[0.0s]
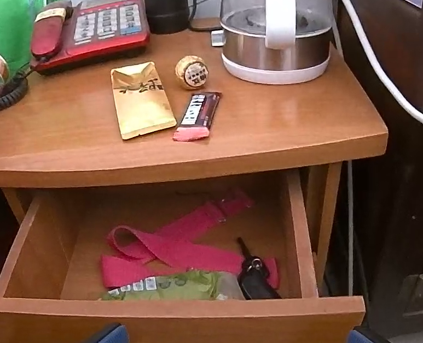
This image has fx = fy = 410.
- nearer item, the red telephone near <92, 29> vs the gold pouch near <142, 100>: the gold pouch
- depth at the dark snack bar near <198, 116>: 15.6 inches
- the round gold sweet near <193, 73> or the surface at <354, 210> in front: the round gold sweet near <193, 73>
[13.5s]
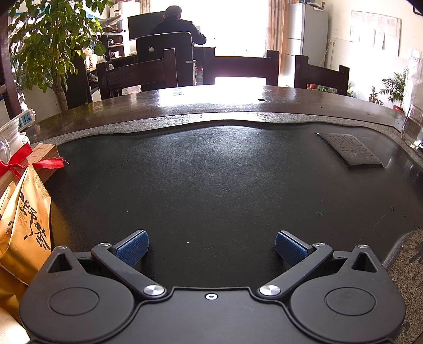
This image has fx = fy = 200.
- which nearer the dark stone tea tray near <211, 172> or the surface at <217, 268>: the surface at <217, 268>
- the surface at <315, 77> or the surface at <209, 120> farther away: the surface at <315, 77>
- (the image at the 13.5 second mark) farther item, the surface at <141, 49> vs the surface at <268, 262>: the surface at <141, 49>
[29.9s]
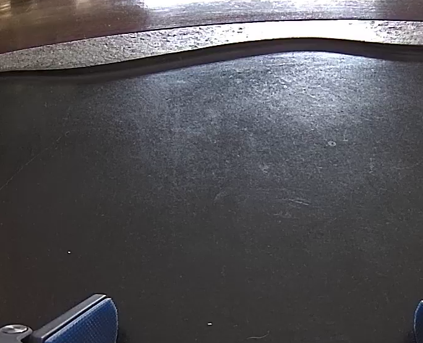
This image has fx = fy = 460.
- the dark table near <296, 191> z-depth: 8.3 inches
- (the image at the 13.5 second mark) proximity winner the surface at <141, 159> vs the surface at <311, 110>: the surface at <141, 159>
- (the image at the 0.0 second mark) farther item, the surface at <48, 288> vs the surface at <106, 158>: the surface at <48, 288>
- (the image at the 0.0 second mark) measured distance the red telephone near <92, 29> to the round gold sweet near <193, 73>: 8.9 inches
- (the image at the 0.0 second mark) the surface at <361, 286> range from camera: 21.3 inches
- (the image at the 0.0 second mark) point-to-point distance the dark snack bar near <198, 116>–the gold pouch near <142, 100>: 2.7 inches
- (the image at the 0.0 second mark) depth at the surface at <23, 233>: 16.5 inches
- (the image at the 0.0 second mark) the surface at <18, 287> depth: 15.1 inches
